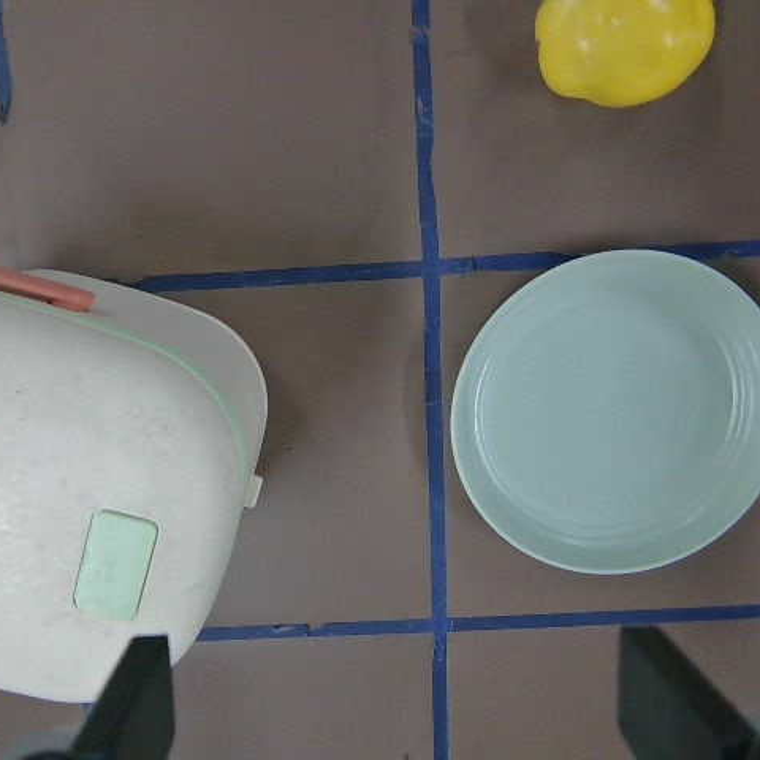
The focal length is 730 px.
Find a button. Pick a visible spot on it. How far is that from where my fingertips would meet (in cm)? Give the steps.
Where the fingertips would meet: pixel (391, 650), depth ≈ 16.0 cm
Button: pixel (119, 539), depth ≈ 28.6 cm
Ahead = object depth - fingertip depth = 28.6 - 16.0 = 12.6 cm
Right of the fingertips ≈ -9.8 cm
Down from the fingertips ≈ 0.4 cm
Straight-line distance = sqrt(ahead^2 + right^2 + down^2) = sqrt(12.6^2 + (-9.8)^2 + 0.4^2) = 16.0 cm
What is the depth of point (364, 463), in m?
0.470
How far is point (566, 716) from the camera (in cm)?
50.5
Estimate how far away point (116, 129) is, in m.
0.430
